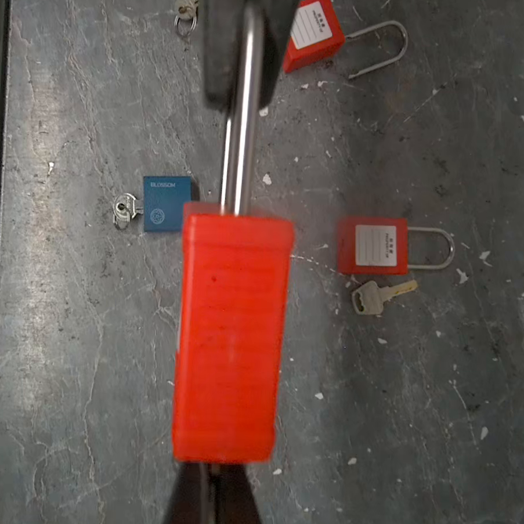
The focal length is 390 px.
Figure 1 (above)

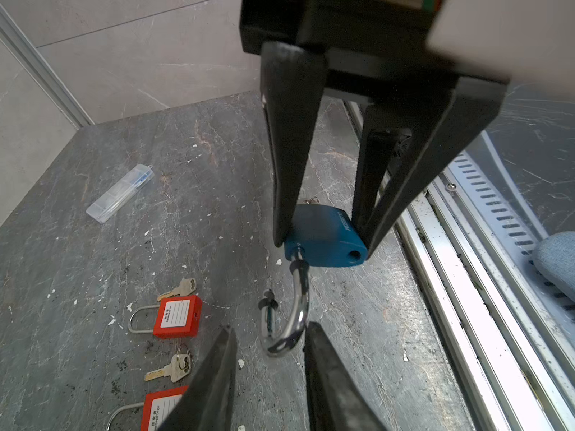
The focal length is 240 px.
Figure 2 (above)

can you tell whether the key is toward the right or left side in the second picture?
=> Left
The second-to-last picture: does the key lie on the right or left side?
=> Right
